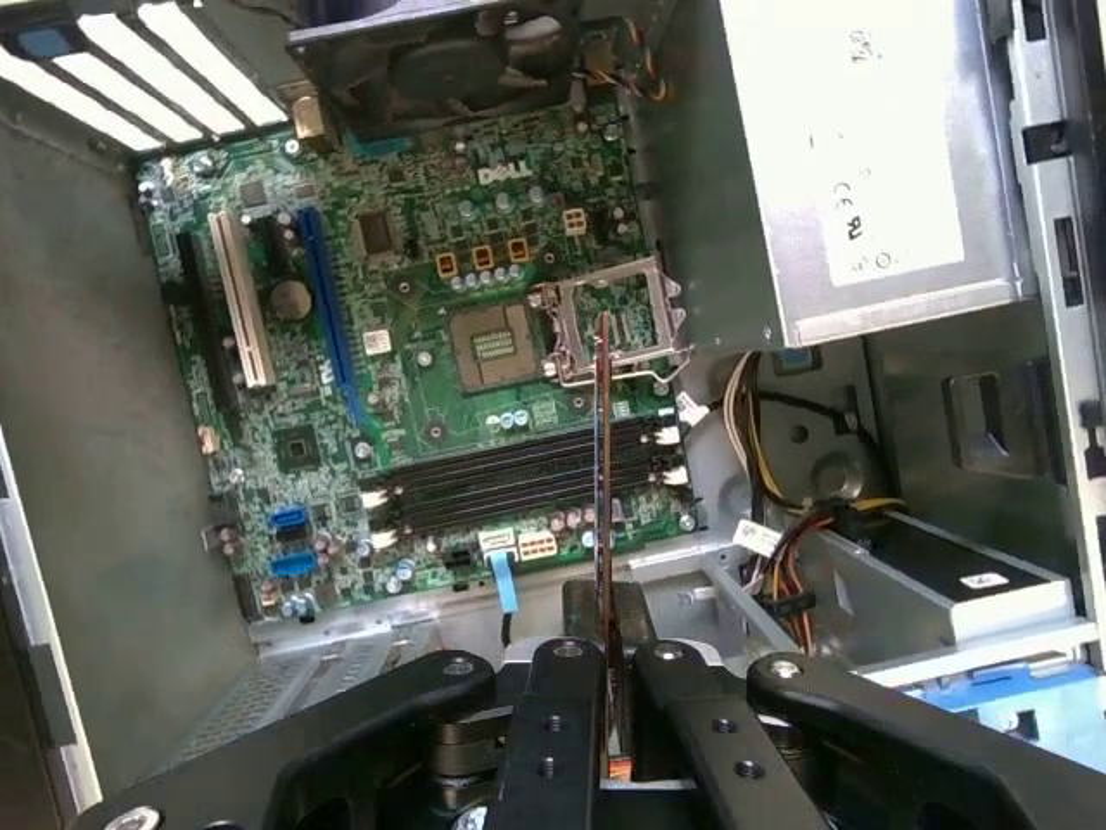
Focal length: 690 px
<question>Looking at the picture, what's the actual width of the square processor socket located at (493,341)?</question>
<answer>4.0 cm</answer>
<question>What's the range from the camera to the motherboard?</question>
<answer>34.8 cm</answer>
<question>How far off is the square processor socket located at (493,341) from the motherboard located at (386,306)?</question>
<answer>5.7 cm</answer>
